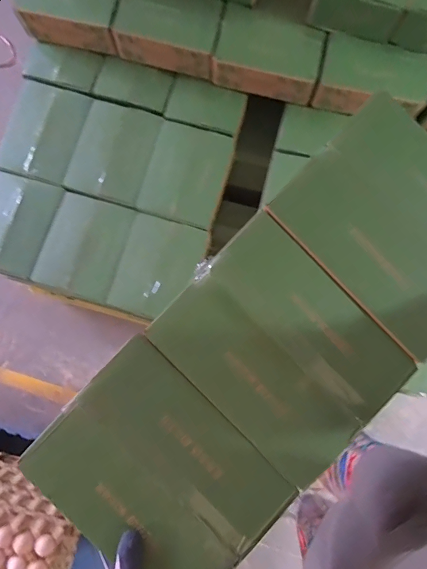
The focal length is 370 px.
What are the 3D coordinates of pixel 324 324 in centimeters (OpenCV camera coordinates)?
(12.3, 4.5, 40.7)

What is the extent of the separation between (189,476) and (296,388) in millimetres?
148

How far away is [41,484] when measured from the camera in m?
0.38

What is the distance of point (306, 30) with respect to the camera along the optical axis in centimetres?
95.3

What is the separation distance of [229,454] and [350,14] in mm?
1020

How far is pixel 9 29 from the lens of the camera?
1648 millimetres

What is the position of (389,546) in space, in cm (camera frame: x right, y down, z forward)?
(26.9, 40.0, 54.6)

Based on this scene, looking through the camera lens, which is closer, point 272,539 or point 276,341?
point 276,341

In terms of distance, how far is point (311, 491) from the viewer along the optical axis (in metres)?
1.12

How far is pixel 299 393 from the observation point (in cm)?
39.4

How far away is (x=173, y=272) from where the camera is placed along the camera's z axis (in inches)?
35.41

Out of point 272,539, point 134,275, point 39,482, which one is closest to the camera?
point 39,482

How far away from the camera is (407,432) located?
49.19 inches

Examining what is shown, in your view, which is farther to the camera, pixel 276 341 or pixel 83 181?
pixel 83 181

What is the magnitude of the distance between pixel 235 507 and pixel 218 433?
8.0 cm

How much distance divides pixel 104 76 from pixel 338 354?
1.02 meters

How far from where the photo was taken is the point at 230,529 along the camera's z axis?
0.38 meters

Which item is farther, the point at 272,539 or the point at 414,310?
the point at 272,539

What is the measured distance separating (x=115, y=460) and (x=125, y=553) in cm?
9.1

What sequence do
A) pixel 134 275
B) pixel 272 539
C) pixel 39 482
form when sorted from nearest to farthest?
pixel 39 482, pixel 134 275, pixel 272 539

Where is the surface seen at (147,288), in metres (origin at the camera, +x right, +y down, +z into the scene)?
(-0.162, 0.011, 0.906)

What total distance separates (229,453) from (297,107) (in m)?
0.93

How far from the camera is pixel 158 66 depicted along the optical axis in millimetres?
1031
